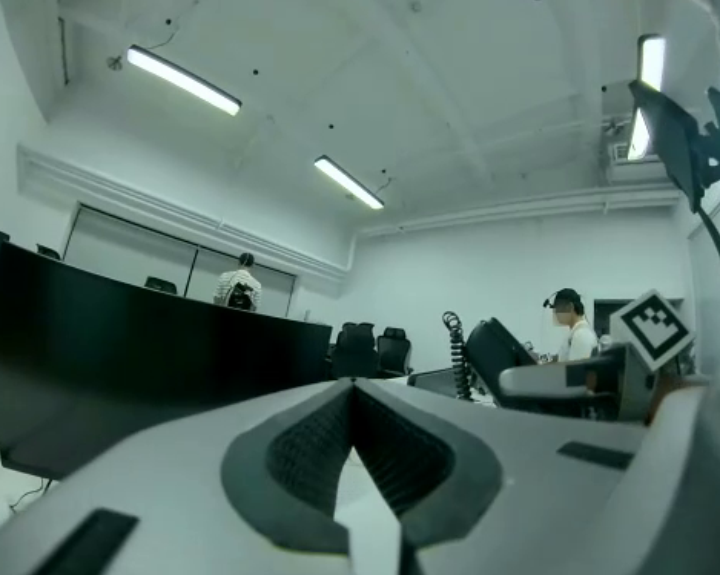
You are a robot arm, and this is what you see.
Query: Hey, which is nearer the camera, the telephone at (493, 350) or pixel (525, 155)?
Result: The telephone at (493, 350).
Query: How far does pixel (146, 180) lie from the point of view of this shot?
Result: Approx. 217 cm.
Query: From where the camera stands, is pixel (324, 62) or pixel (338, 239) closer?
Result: Pixel (324, 62).
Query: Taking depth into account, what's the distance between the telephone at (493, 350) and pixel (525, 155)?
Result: Approx. 350 cm.
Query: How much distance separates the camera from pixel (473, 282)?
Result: Approx. 325 cm.
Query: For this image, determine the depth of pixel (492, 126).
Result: Approx. 215 cm.
